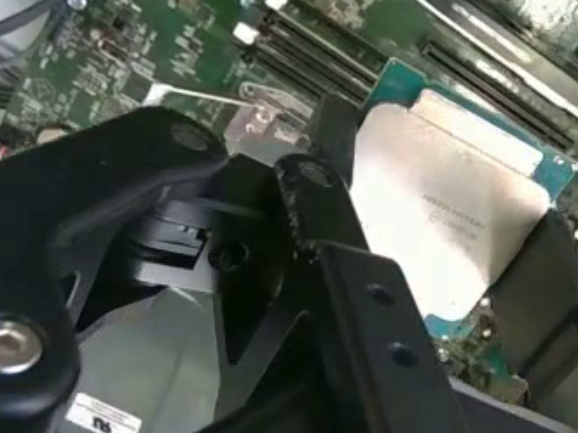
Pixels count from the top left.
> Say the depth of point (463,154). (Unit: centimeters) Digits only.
13.5
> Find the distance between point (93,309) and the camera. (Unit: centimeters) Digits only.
9.9
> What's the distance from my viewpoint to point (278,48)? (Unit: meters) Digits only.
0.335
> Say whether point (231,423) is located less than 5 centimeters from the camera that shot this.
Nope
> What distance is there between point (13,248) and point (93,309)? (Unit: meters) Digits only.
0.025
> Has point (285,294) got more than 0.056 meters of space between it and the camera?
Yep
